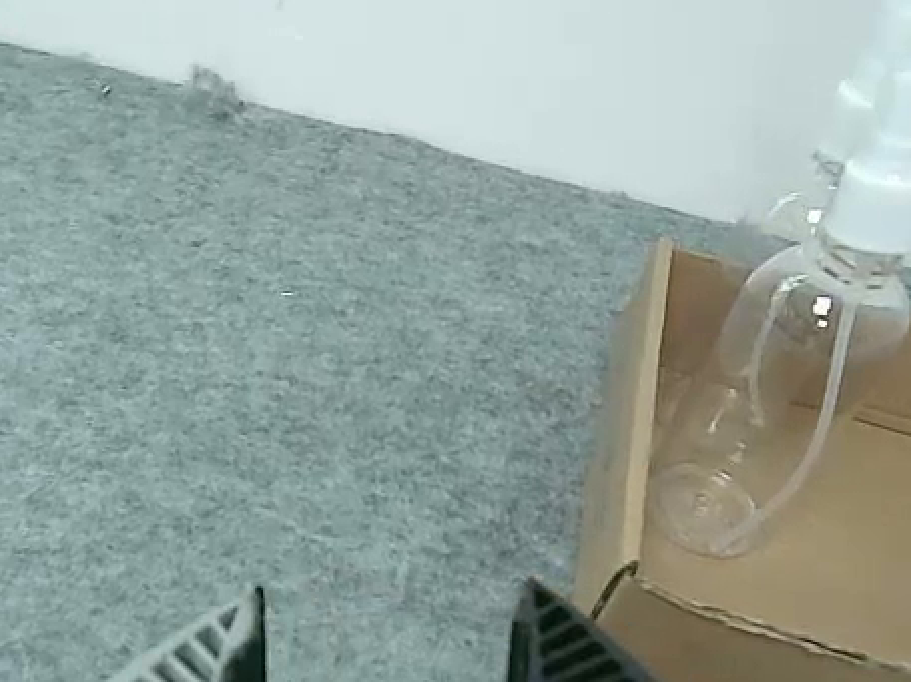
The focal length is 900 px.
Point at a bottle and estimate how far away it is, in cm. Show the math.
Position in the image: (819, 315)
Endpoints: (763, 263), (892, 352)
Size in the image = sqrt((892 - 763)**2 + (352 - 263)**2) = 157 px
Real size ~ 4.1 cm
Depth = focal length * real size / size in the image = 900 * 4.1 / 157 = 23.5 cm
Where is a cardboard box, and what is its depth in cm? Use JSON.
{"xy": [903, 616], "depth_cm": 28.8}
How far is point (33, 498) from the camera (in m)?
0.278
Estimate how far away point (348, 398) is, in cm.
32.9
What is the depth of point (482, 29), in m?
0.434
